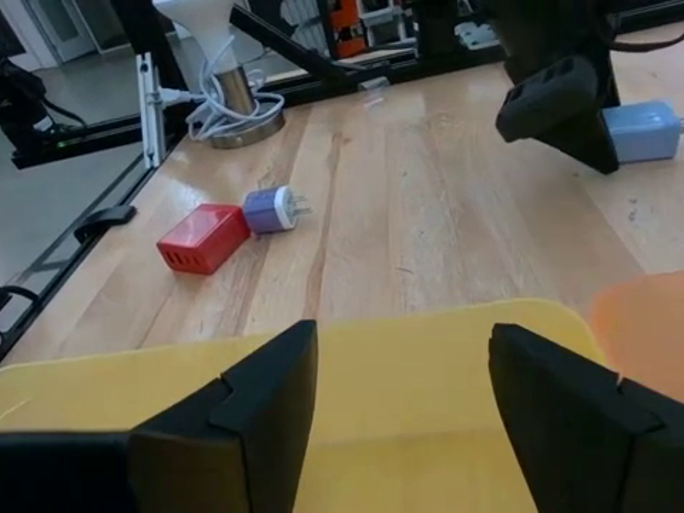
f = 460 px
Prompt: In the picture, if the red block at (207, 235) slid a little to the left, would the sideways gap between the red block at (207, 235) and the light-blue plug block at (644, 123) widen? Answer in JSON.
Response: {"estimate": "yes"}

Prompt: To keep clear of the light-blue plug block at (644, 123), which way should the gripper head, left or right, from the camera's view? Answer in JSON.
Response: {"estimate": "left"}

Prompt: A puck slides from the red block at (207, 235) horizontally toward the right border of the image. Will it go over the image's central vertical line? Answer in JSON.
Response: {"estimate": "yes"}

